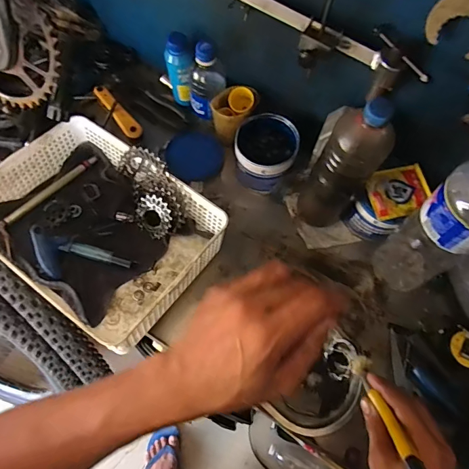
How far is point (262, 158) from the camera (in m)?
0.62
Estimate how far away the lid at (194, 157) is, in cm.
72.0
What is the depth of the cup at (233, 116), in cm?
68.4
